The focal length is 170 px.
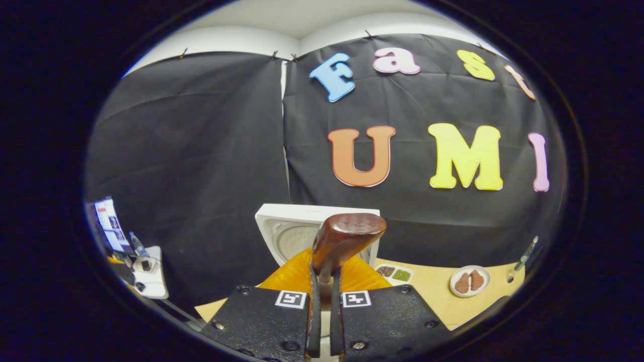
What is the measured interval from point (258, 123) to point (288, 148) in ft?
0.779

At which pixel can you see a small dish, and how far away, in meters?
[395, 273], 0.500 meters

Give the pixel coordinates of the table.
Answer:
[432,296]

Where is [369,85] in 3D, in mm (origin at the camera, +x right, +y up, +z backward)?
(234, 571, -650)

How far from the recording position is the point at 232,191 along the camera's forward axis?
0.814 m

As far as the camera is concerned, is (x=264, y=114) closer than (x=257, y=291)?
No

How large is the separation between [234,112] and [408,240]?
3.912 feet

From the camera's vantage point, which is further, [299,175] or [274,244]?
[299,175]

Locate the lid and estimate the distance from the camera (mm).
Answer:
(287, 226), 289 mm

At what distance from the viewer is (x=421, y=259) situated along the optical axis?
0.586m

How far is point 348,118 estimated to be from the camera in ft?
2.416

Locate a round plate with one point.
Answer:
[470, 281]

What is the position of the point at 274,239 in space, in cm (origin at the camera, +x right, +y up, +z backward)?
(-10.2, -13.0, -31.0)

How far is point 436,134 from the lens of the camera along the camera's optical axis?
546mm

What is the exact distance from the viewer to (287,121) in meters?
0.827

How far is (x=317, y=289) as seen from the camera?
77 millimetres

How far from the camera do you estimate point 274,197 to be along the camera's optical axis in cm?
81.8

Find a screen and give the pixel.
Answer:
[110, 226]

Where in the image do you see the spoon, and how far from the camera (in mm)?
[347, 234], 71 mm

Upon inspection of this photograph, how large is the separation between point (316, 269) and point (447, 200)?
2.261 feet

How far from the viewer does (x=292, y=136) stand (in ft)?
2.799

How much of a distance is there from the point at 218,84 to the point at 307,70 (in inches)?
24.45

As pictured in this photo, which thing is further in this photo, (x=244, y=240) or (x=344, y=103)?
(x=244, y=240)
